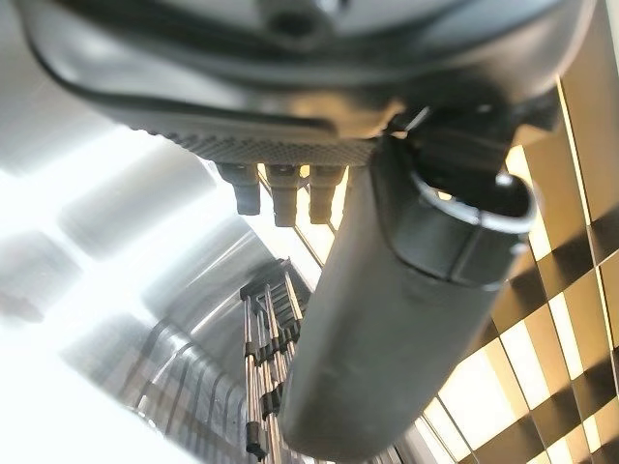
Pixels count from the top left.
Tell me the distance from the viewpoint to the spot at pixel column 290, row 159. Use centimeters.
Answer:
8.0 cm
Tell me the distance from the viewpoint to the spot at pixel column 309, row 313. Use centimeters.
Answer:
8.1 cm
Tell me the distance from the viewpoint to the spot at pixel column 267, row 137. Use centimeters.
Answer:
6.4 cm
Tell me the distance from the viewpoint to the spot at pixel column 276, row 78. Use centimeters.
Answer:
4.8 cm
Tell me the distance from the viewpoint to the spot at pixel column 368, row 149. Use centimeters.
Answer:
6.6 cm
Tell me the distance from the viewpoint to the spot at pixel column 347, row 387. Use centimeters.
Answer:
7.5 cm
